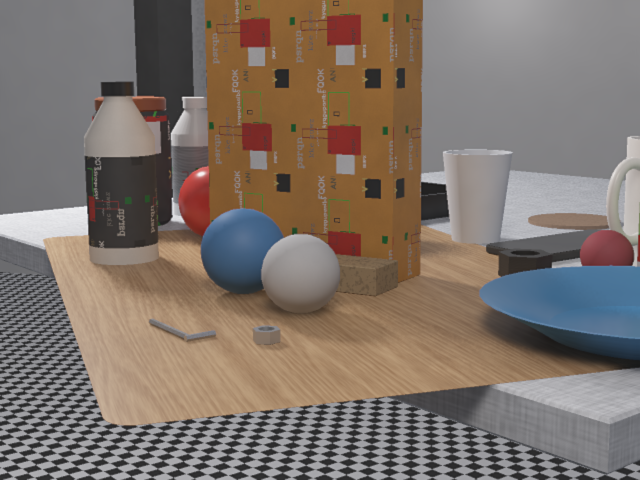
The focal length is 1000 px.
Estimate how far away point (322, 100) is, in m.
0.823
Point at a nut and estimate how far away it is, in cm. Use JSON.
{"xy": [523, 261], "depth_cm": 82.3}
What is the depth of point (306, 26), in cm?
82.1
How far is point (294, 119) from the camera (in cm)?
84.1
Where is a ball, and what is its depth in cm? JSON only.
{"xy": [238, 249], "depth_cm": 75.2}
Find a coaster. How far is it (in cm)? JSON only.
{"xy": [570, 221], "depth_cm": 112.2}
